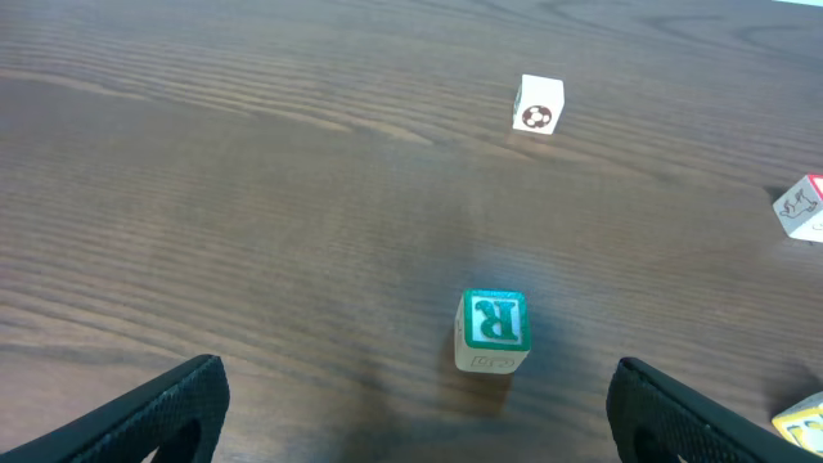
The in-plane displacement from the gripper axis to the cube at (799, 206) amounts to 249 millimeters right and 30 millimeters down.
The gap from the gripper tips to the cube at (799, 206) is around 307 millimeters.
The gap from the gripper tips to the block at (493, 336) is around 100 millimeters.
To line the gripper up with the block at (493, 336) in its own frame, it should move 36 millimeters right and 52 millimeters down.
